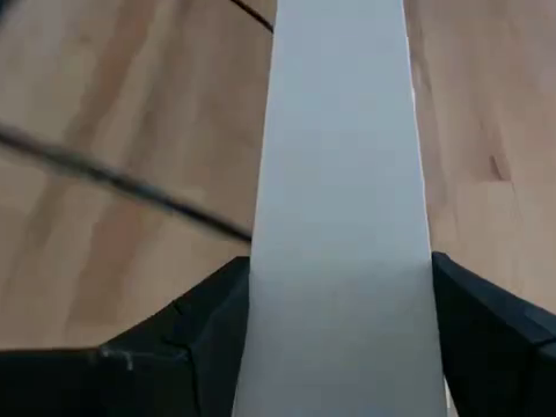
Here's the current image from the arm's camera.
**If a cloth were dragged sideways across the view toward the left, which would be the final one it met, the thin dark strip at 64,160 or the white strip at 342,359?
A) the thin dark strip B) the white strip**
A

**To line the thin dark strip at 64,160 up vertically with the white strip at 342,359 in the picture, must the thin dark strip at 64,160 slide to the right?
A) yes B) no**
A

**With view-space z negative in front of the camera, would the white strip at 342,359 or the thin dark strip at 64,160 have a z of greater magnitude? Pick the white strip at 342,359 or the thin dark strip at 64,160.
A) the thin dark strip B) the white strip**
A

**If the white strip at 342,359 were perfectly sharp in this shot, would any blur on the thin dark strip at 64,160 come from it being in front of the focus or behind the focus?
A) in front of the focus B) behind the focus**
B

